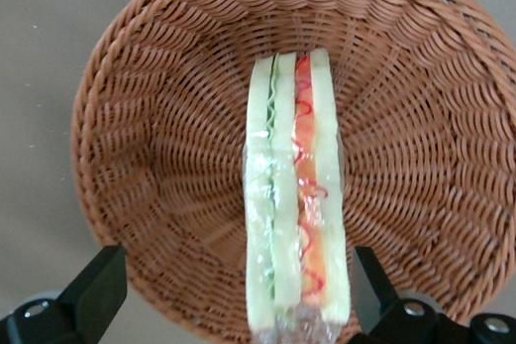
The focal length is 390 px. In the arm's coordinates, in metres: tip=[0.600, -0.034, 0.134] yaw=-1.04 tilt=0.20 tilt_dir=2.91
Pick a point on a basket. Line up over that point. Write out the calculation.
Basket: at (149, 84)
Going straight down, the gripper lands at: (250, 223)
Error right in the image ≈ -0.086 m
Error up in the image ≈ 0.048 m
Image right, in the arm's axes = (cos(yaw), sin(yaw)) = (cos(-1.04), sin(-1.04)) = (0.506, -0.862)
Image up, in the arm's axes = (-sin(yaw), cos(yaw)) = (0.862, 0.506)
Move = error right × image right + error up × image up = -0.086 × (0.506, -0.862) + 0.048 × (0.862, 0.506) = (-0.002, 0.098) m
New position = tip + move = (0.600, -0.034) + (-0.002, 0.098) = (0.598, 0.064) m
Distance to move = √((-0.002)² + 0.098²) = 0.098 m
Already lined up (within 0.02 m)? 0.098 ≥ 0.02, so no
